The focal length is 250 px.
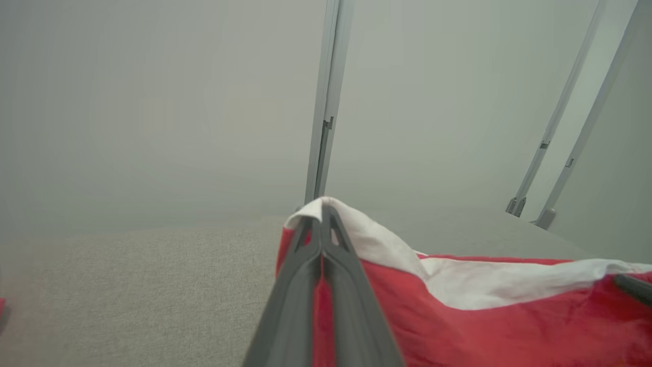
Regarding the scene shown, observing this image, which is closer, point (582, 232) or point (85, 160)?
point (85, 160)

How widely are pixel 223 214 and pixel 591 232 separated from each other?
126.3 cm

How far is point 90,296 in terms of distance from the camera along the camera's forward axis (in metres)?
0.221

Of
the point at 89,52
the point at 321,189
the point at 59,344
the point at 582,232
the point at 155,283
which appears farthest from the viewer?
the point at 582,232

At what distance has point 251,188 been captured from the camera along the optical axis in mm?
661

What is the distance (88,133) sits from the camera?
1.567 feet

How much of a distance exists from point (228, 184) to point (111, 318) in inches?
17.85

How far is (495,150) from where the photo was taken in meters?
0.952

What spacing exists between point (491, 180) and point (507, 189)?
13.2 centimetres

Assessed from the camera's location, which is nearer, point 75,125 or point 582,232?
point 75,125

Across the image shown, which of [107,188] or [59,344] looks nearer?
[59,344]

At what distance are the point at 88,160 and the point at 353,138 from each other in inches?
24.59

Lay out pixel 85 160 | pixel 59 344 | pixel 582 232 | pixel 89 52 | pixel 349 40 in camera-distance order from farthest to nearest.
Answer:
pixel 582 232 > pixel 349 40 > pixel 85 160 > pixel 89 52 > pixel 59 344

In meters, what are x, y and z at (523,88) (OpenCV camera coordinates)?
(0.706, -0.383, 0.863)

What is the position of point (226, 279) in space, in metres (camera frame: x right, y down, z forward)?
(-0.107, 0.090, 0.265)

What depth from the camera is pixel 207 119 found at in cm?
55.5

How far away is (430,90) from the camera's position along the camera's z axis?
0.753 metres

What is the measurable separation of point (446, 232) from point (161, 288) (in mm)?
442

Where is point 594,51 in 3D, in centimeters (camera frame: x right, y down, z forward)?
(98.7, -53.1, 84.7)

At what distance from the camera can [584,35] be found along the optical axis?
2.797 ft

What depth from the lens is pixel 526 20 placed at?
29.47 inches

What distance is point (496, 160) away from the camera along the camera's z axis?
3.201 feet

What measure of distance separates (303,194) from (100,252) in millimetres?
499
